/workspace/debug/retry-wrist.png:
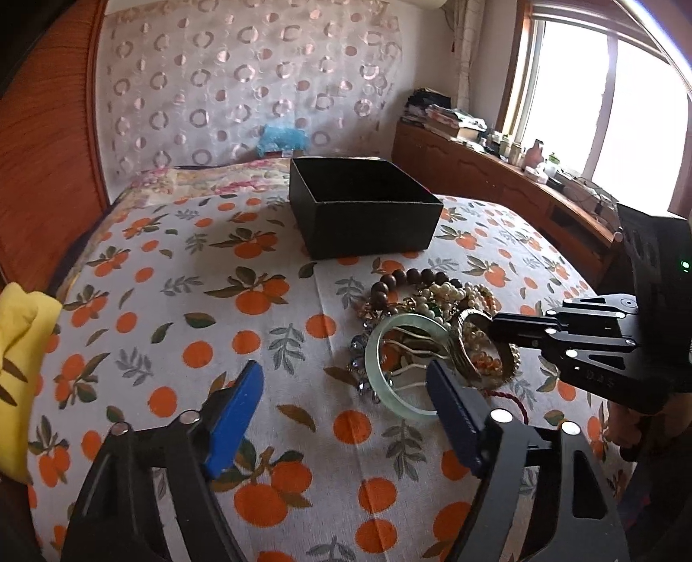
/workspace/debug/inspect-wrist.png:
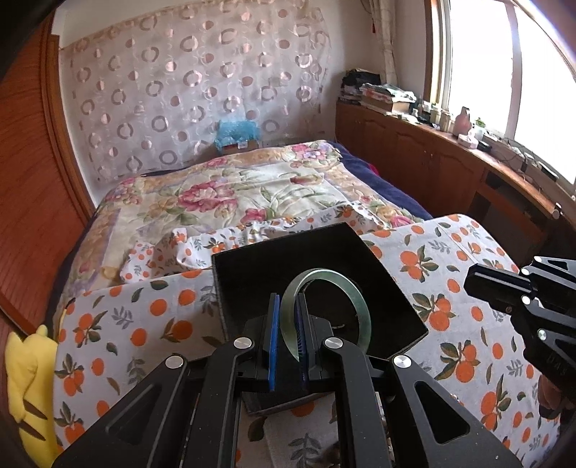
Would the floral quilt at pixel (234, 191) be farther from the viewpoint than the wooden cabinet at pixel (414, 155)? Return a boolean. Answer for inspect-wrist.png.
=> False
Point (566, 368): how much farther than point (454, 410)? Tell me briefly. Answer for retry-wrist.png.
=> Something like 0.033 metres.
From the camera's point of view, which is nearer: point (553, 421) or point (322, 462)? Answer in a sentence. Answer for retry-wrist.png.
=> It looks like point (322, 462) is nearer.
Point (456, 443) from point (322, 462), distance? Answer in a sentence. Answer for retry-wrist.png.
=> That's roughly 0.077 metres.
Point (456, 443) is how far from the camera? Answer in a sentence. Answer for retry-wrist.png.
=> It's about 0.073 metres away.
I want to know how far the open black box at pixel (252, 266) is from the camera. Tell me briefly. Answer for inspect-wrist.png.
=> About 0.190 metres from the camera.
